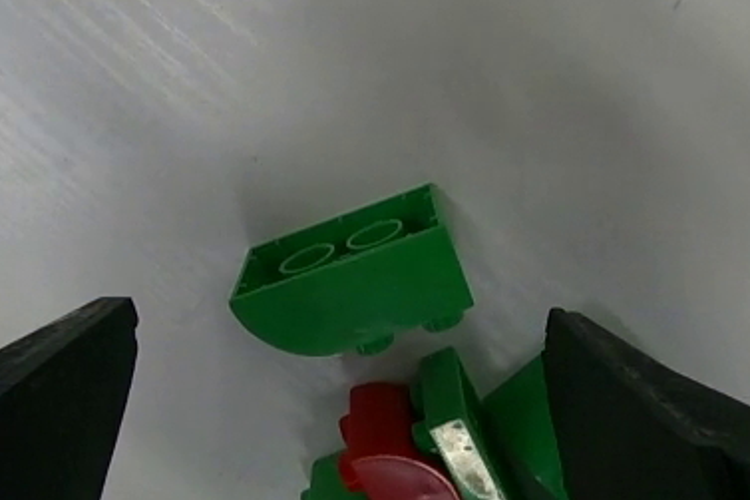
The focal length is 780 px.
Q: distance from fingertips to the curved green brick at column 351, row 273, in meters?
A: 0.013
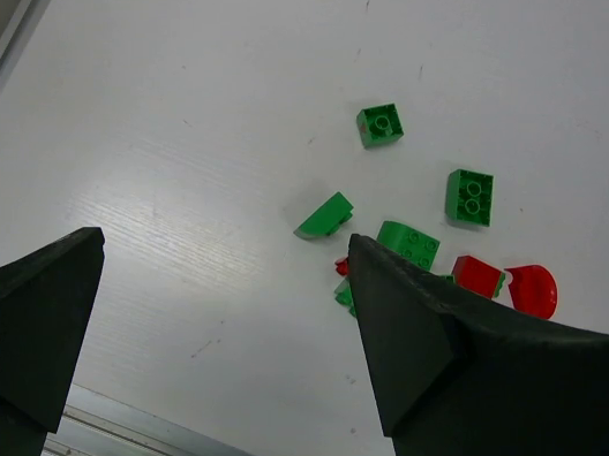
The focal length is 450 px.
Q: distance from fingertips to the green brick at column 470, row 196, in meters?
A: 0.324
